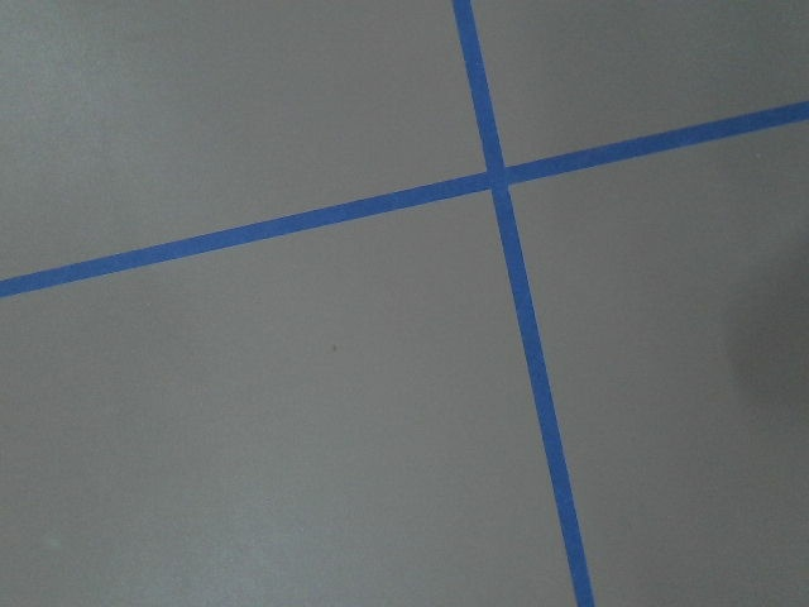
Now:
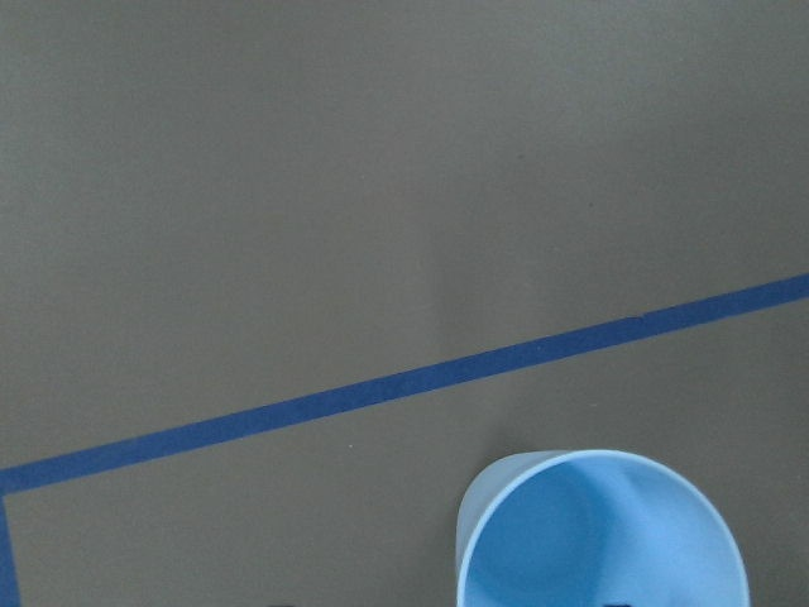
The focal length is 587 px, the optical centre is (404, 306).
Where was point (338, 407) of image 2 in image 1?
[746, 131]
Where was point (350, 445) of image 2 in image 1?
[754, 159]
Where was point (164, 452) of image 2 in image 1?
[618, 160]
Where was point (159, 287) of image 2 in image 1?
[615, 40]
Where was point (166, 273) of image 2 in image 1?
[619, 29]
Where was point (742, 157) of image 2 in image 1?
out of view
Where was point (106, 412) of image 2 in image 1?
[576, 132]
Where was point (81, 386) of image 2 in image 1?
[558, 112]
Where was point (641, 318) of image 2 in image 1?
out of view
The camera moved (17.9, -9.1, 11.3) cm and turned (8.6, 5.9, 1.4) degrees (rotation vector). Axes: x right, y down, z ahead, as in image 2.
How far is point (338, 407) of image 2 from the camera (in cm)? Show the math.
Match in image 1: (746, 131)
Lens distortion: small
Without the rotation = (746, 131) rotated by (-8.6, -5.9, -1.4) degrees = (657, 223)
Disparity in x = 657 - 338 = 319 px
Pixels from centre = 657 - 404 = 253 px
Depth = (focal length * move right - pixels from centre * move ahead) / disparity = (587 * 17.9 - 253 * 11.3) / 319 = (10507.3 - 2858.9) / 319 = 7648.4 / 319 = 24.0 cm
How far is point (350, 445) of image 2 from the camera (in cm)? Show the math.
Match in image 1: (754, 159)
Lens distortion: small
Without the rotation = (754, 159) rotated by (-8.6, -5.9, -1.4) degrees = (667, 248)
Disparity in x = 667 - 350 = 317 px
Pixels from centre = 667 - 404 = 263 px
Depth = (focal length * move right - pixels from centre * move ahead) / disparity = (587 * 17.9 - 263 * 11.3) / 317 = (10507.3 - 2971.9) / 317 = 7535.4 / 317 = 23.8 cm
